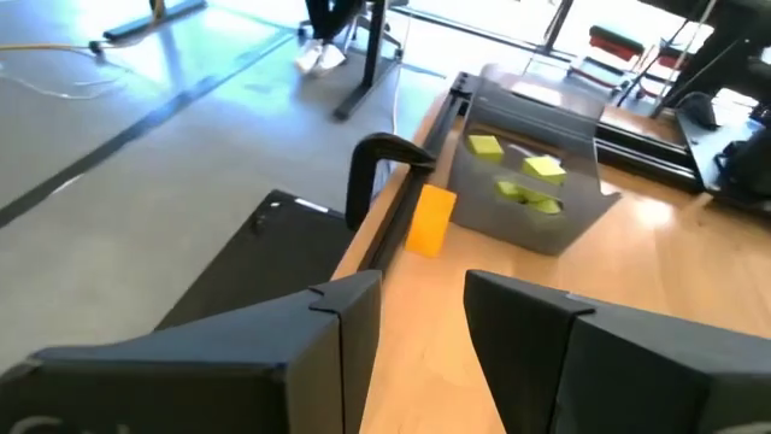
(1) How wide does the hand have to open to take the orange block near (437, 199) (centimetres)?
Solution: 3.2 cm.
(2) What's your best estimate of how long the orange block near (437, 199) is (centimetres)?
Solution: 6.0 cm.
(3) depth of the orange block near (437, 199)
I need it in centimetres.
Solution: 34.3 cm.
